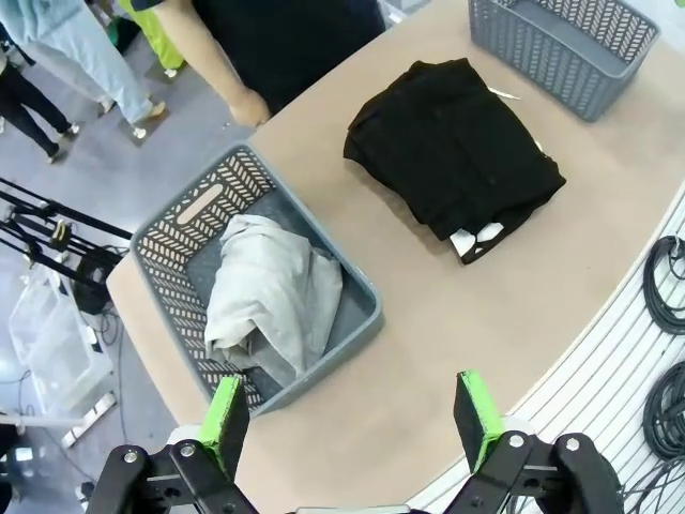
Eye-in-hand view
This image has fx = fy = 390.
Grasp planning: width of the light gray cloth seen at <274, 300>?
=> The light gray cloth seen at <274, 300>: about 0.159m.
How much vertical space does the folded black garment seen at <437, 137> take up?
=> It's 0.106m tall.
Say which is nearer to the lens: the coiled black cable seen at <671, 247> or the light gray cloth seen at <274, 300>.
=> It's the light gray cloth.
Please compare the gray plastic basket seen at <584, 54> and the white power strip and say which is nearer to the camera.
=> The gray plastic basket sits closer.
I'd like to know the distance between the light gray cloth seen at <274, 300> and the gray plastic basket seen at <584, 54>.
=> Just about 0.691m.
